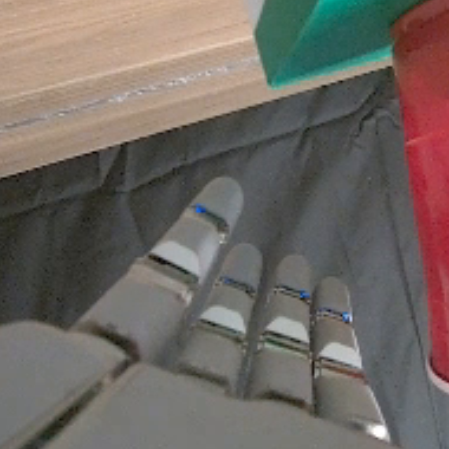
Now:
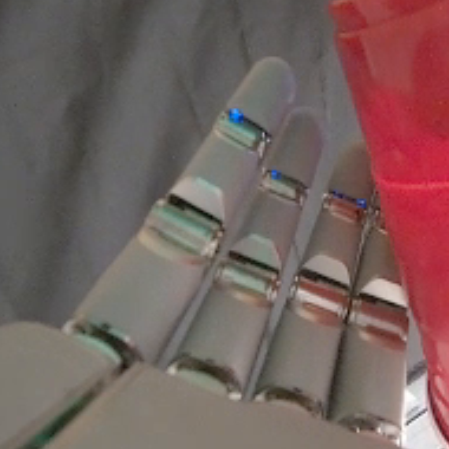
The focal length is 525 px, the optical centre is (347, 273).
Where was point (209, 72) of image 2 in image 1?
[360, 224]
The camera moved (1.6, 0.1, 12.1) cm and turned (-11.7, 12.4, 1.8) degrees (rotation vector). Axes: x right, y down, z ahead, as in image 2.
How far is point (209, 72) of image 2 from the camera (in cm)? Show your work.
Match in image 1: (360, 224)
Lens distortion: small, but non-square pixels can throw off triangulation
Estimated depth ≈ 69.7 cm
